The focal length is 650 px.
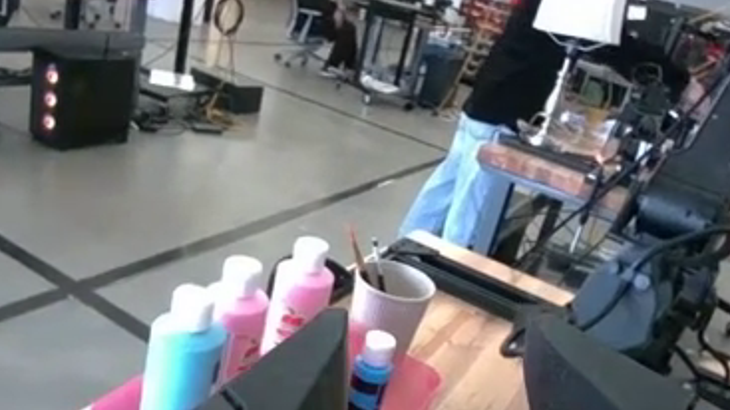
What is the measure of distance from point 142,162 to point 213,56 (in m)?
2.09

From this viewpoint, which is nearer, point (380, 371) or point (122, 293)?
point (380, 371)

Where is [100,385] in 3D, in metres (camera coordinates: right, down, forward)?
(-0.752, 0.513, 1.821)

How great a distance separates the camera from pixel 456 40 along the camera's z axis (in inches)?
225.26

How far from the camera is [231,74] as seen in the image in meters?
5.16

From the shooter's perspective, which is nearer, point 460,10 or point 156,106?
point 156,106

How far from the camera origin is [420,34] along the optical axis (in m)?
5.75

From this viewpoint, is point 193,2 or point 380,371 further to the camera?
point 193,2

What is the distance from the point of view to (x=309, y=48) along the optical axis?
19.433 feet

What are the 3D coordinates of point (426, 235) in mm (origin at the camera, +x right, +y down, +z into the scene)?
(101, 51, 1050)

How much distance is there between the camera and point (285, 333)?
55.2 centimetres

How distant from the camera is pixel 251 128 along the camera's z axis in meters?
4.68

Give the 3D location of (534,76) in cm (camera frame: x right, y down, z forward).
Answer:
(52.9, -39.8, 201.9)

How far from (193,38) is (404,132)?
1.87 m

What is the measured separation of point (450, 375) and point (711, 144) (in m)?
0.35

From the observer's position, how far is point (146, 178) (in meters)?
3.38

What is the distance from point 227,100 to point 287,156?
846 millimetres

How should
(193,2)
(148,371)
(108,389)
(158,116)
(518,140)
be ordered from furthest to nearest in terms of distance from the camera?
(193,2) → (158,116) → (518,140) → (108,389) → (148,371)

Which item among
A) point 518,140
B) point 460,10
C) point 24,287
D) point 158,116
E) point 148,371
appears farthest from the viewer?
point 460,10

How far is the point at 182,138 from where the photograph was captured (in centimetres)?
415.7

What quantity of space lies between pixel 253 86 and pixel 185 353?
4.67m

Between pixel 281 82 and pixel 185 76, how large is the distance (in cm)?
133.9

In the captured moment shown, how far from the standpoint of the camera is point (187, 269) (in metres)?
2.59
